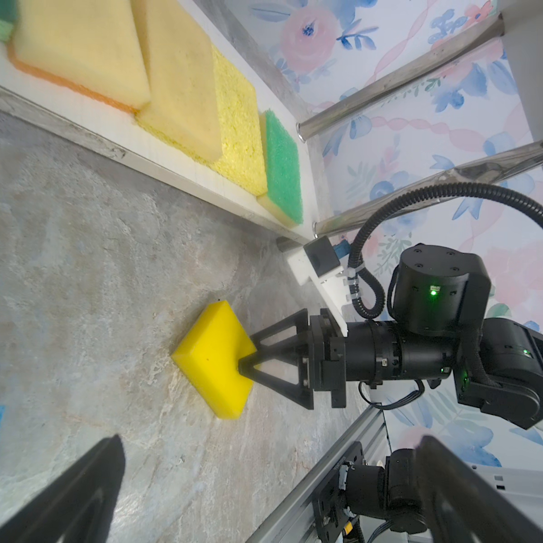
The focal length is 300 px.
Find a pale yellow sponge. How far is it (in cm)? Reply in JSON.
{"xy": [74, 44], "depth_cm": 16.5}
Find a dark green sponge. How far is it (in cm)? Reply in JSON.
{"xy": [283, 198], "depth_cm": 34.2}
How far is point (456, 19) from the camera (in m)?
0.657
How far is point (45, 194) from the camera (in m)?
0.216
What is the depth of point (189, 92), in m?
0.240
